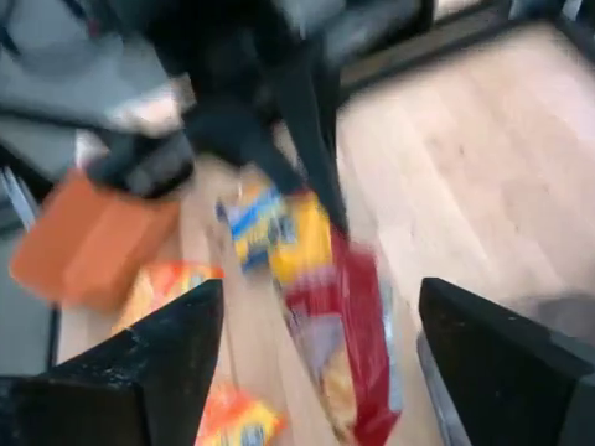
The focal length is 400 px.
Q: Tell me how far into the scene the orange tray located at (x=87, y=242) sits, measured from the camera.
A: Approx. 54.5 centimetres.
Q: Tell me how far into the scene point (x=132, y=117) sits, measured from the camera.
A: Approx. 65.9 centimetres.
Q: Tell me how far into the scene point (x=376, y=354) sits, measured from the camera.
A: Approx. 14.1 centimetres.
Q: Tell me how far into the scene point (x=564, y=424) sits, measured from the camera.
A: Approx. 6.0 centimetres.
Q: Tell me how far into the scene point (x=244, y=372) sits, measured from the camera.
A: Approx. 41.0 centimetres.
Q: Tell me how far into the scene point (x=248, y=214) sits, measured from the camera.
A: Approx. 46.5 centimetres.
